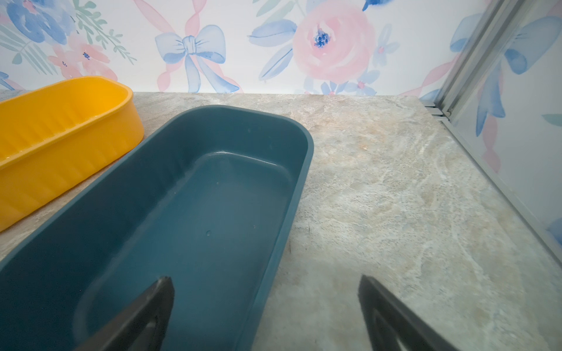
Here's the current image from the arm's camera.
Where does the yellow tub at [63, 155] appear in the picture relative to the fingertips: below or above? above
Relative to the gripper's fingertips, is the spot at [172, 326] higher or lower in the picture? lower
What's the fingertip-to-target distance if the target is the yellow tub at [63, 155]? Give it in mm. 274
